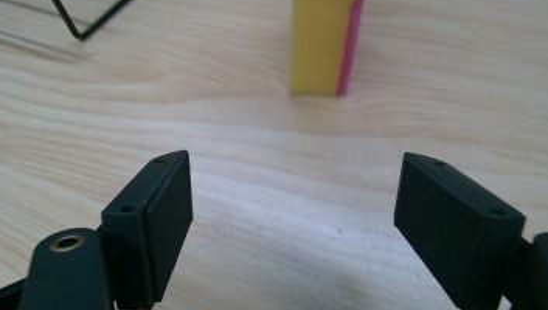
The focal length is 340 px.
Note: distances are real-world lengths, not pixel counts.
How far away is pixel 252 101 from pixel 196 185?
0.056 meters

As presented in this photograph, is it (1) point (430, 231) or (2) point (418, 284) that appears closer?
(1) point (430, 231)

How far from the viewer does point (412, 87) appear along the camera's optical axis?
7.28 inches

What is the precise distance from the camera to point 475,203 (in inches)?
2.84

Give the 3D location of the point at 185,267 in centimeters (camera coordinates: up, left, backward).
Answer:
(-4.5, 3.6, -13.4)

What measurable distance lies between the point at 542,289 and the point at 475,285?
0.014 metres

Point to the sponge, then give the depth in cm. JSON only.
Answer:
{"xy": [323, 30], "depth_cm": 14.8}

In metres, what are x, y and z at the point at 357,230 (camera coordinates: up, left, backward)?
(-0.031, -0.035, -0.141)

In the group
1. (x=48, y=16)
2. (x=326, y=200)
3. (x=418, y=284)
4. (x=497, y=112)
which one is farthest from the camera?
(x=48, y=16)

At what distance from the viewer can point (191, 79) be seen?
19.4cm

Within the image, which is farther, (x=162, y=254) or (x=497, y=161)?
(x=497, y=161)

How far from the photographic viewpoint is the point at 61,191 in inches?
6.11

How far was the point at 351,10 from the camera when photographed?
13.9 cm

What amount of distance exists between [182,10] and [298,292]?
0.653ft

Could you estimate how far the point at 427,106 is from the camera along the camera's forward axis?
177mm

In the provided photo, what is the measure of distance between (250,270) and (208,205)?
0.035 metres

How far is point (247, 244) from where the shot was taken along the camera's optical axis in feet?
0.455

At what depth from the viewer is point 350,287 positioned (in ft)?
0.420
